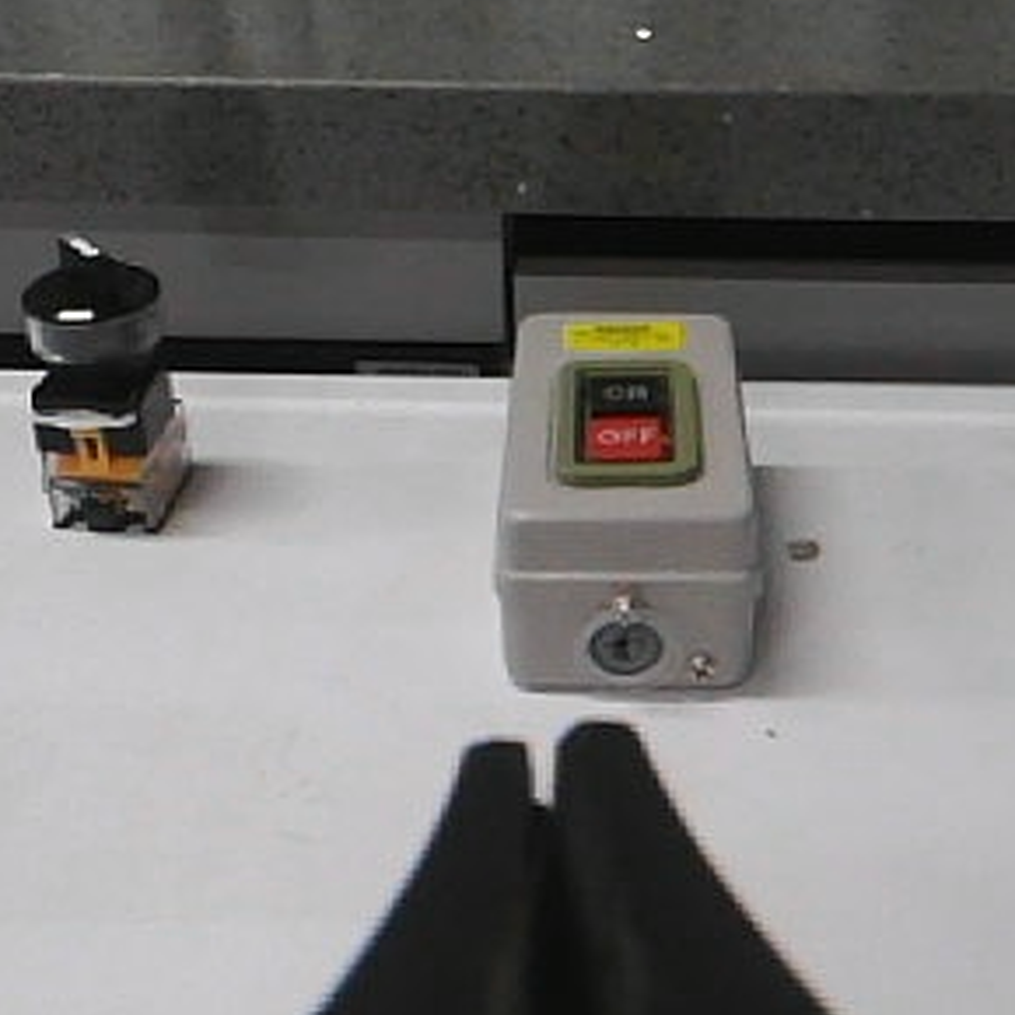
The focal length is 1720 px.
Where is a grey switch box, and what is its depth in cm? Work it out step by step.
Pixel: (628, 572)
Edge pixels: (502, 502), (754, 502)
Span in pixels = 754 − 502 = 252 px
Physical span ≈ 5.5 cm
Depth = focal length × physical span / span in pixels = 1720 × 5.5 / 252 = 37.5 cm
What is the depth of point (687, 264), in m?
0.513
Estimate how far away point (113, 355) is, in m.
0.432
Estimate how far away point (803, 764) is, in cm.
37.4
